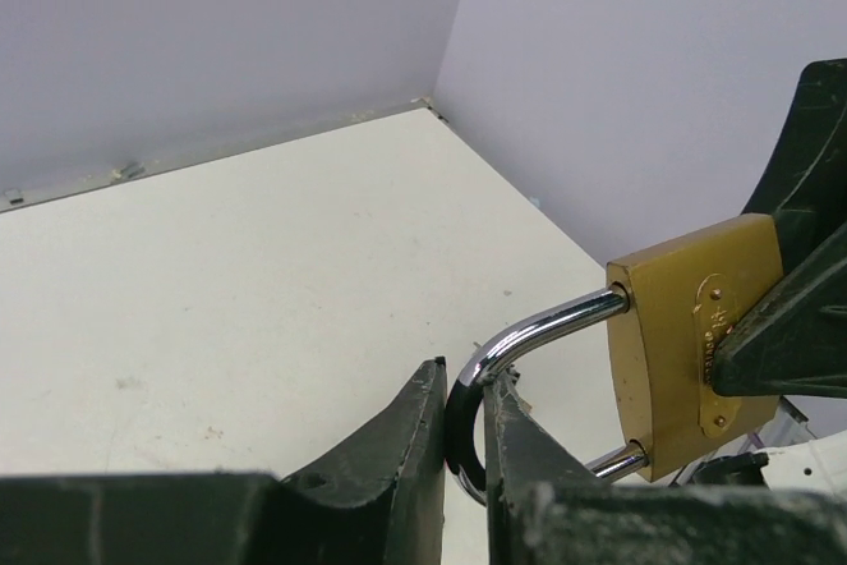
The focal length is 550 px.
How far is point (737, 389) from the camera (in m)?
0.14
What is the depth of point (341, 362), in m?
0.61
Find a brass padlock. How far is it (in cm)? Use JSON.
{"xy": [693, 281], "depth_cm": 14.1}
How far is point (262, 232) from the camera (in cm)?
68.8
